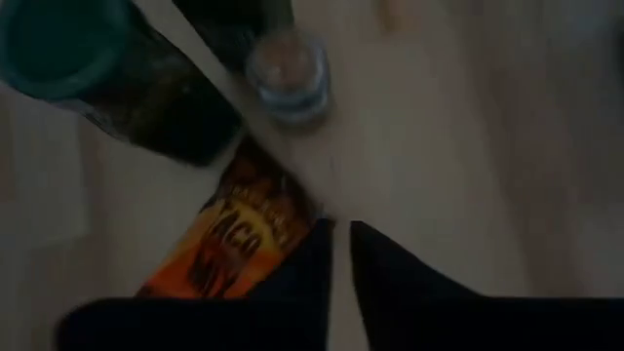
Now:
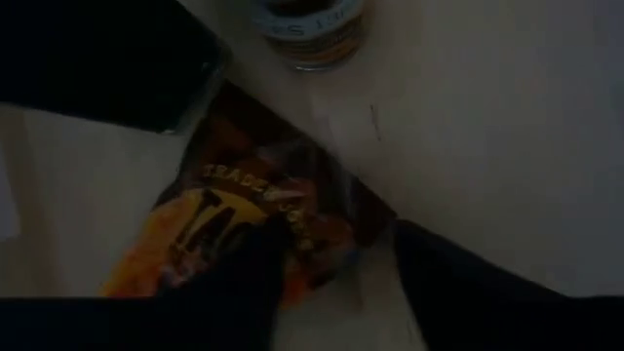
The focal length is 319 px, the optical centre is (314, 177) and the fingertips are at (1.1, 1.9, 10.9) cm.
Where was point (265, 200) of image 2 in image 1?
[262, 209]
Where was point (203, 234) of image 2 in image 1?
[220, 225]
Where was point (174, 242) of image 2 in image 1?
[207, 229]
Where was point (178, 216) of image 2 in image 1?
[211, 216]
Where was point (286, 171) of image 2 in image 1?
[276, 192]
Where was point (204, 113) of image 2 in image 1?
[233, 154]
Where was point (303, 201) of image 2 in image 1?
[284, 211]
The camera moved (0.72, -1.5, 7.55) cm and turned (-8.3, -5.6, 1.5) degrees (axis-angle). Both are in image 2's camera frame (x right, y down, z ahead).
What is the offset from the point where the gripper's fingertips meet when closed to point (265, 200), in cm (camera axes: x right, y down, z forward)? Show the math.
Same point in image 1: (262, 209)
Lens distortion: small
Without the rotation = (262, 209) rotated by (8.3, 5.6, -1.5) degrees = (294, 163)
Disparity in y = 163 − 200 = -37 px
Pixels from centre = 163 − 177 = -14 px
Depth = (focal length × move down − pixels from centre × move ahead) / disparity = (319 × (-1.5) − (-14) × 7.55) / (-37) = (-478.5 − (-105.7)) / (-37) = -372.8 / (-37) = 10.1 cm
Right of the camera = (x − centre x) × depth / focal length = (265 − 314) × 10.1 / 319 = -1.6 cm
Down from the camera = (y − centre y) × depth / focal length = (200 − 177) × 10.1 / 319 = 0.7 cm
Offset = (right, down, depth) − fingertips = (-1.6, 0.7, 10.1) − (1.1, 1.9, 10.9) = (-2.7, -1.2, -0.8) cm
Is that point where the fingertips would close? maybe
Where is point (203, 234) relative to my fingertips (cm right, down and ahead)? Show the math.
Same point in image 1: (220, 225)
Lens distortion: small
Without the rotation = (220, 225) rotated by (8.3, 5.6, -1.5) degrees = (255, 180)
Disparity in y = 180 − 234 = -54 px
Pixels from centre = 180 − 177 = 3 px
Depth = (focal length × move down − pixels from centre × move ahead) / disparity = (319 × (-1.5) − 3 × 7.55) / (-54) = (-478.5 − 22.65) / (-54) = -501.15 / (-54) = 9.3 cm
Right of the camera = (x − centre x) × depth / focal length = (203 − 314) × 9.3 / 319 = -3.2 cm
Down from the camera = (y − centre y) × depth / focal length = (234 − 177) × 9.3 / 319 = 1.7 cm
Offset = (right, down, depth) − fingertips = (-3.2, 1.7, 9.3) − (1.1, 1.9, 10.9) = (-4.3, -0.2, -1.6) cm
Is that point where the fingertips would close? maybe
